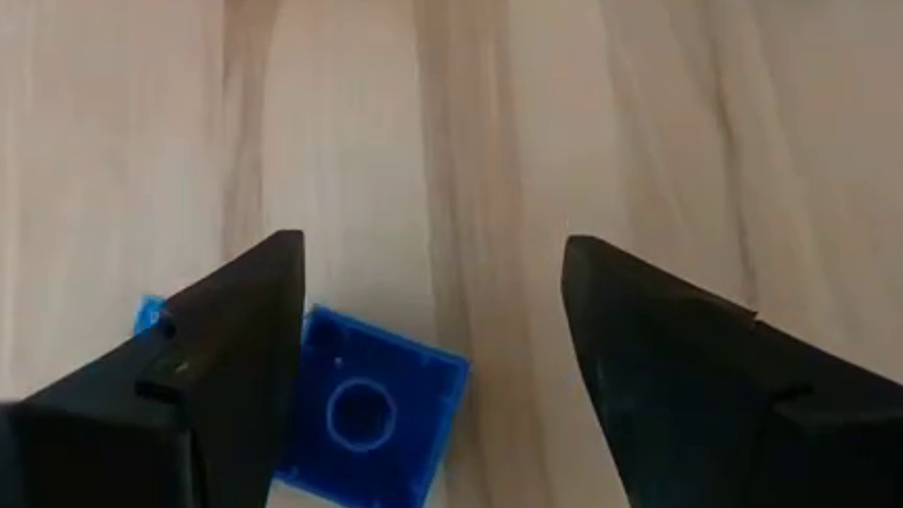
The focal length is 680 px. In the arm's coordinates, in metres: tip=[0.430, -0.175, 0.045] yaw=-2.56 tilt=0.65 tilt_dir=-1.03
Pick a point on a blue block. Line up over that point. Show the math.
Blue block: at (368, 444)
Spot straight below the gripper: (414, 303)
Error right in the picture ≈ -0.010 m
Error up in the picture ≈ -0.027 m
Picture right, in the arm's axes = (cos(yaw), sin(yaw)) = (cos(-2.56), sin(-2.56)) = (-0.836, -0.549)
Picture up, in the arm's axes = (-sin(yaw), cos(yaw)) = (0.549, -0.836)
Move = error right × picture right + error up × picture up = -0.010 × (-0.836, -0.549) + (-0.027) × (0.549, -0.836) = (-0.006, 0.028) m
Target = tip + move = (0.430, -0.175) + (-0.006, 0.028) = (0.424, -0.147) m
Length of the move = √((-0.006)² + 0.028²) = 0.029 m
Lined up before the move (within 0.02 m)? 0.029 ≥ 0.02, so no
